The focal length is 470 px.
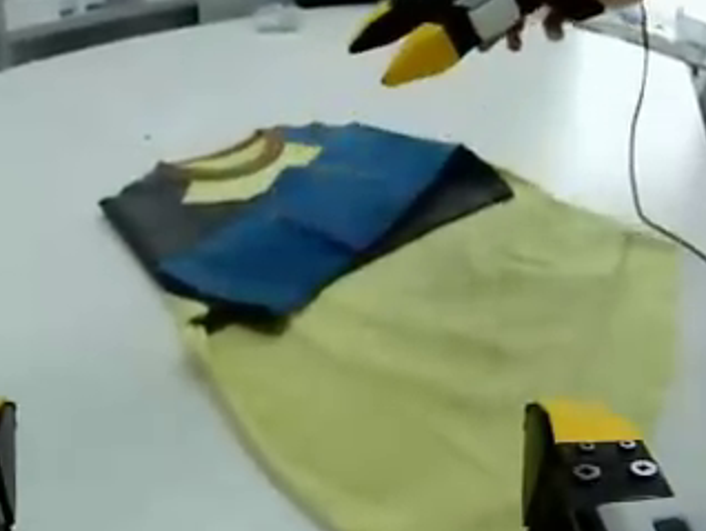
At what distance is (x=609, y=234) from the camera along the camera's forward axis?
383mm

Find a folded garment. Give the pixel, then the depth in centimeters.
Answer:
(296, 209), 35.2 centimeters

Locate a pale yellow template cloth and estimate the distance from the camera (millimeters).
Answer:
(456, 378), 252 millimeters

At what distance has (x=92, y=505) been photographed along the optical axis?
167 mm

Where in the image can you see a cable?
(633, 156)

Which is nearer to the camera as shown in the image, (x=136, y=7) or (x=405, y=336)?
(x=405, y=336)

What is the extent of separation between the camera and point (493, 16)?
0.230 metres

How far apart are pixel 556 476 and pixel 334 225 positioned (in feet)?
0.893

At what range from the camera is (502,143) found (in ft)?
1.732

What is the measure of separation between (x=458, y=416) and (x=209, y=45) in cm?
89.3

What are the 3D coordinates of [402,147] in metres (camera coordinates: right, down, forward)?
(0.051, -0.113, 0.451)

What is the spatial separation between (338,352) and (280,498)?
0.306ft

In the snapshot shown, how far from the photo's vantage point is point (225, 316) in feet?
0.888

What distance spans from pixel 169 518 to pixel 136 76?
2.305ft

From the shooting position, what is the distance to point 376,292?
30.4cm

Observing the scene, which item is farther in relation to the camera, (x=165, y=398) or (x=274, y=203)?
(x=274, y=203)

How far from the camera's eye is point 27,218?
1.067 feet

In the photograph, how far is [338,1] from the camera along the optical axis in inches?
61.82

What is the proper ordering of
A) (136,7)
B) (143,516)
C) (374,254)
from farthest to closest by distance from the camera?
(136,7) > (374,254) > (143,516)

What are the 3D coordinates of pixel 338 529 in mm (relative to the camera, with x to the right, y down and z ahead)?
(-1, 114, 180)
